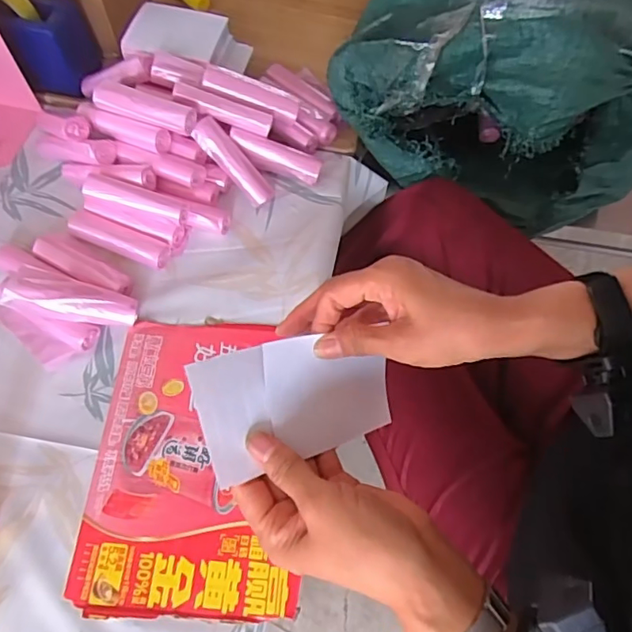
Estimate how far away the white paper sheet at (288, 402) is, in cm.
37.1
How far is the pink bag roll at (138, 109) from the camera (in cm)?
61.1
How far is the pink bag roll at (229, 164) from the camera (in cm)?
64.1
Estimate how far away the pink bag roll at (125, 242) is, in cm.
62.2
